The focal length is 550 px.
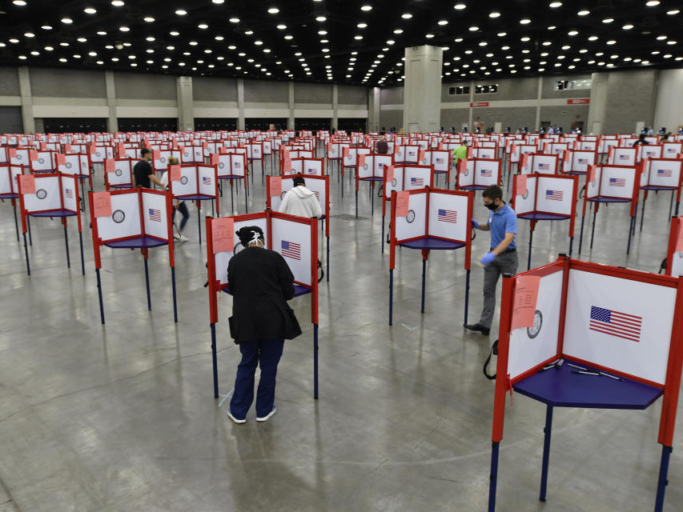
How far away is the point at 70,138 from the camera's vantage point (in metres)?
31.9

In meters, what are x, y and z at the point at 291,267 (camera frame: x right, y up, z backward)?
(-0.53, -0.12, -5.85)

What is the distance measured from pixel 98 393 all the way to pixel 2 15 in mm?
21803

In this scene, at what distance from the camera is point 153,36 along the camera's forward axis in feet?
88.8

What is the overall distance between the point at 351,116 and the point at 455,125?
1275 centimetres

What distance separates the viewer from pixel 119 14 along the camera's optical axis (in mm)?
21152

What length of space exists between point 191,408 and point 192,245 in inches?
279

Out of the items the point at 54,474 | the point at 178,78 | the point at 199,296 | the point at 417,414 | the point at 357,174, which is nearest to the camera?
the point at 54,474

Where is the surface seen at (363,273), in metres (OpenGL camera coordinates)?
(0.40, -0.31, -9.89)

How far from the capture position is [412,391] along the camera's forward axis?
5613 millimetres

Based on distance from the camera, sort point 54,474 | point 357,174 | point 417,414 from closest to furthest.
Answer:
point 54,474
point 417,414
point 357,174

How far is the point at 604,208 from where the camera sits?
16364mm

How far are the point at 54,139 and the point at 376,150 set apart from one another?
19.6m

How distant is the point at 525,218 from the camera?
985 centimetres

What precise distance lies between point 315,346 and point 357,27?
868 inches

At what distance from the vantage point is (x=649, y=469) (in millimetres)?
4265

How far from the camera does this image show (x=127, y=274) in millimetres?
9923

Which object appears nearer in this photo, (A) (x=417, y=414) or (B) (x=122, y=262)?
(A) (x=417, y=414)

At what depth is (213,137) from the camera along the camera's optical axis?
1376 inches

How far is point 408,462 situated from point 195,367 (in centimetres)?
285

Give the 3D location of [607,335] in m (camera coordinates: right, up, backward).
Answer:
(1.73, -0.52, -3.54)

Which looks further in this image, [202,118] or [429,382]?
[202,118]
